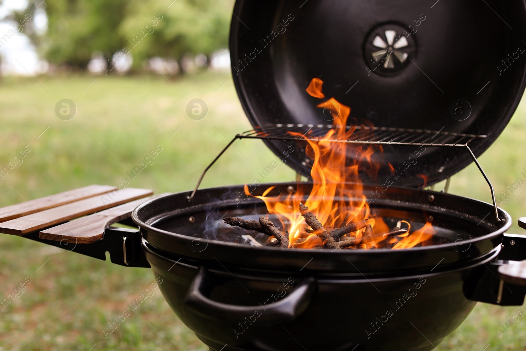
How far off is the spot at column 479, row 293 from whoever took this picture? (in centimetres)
about 79.1 centimetres
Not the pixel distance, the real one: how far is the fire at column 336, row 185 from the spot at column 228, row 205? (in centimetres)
about 18.9 centimetres
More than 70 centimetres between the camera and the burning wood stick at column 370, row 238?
yes
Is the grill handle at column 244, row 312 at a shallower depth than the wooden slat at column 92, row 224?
yes
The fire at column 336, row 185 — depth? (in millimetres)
about 1084 millimetres
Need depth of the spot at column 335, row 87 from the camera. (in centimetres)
about 112.0 centimetres
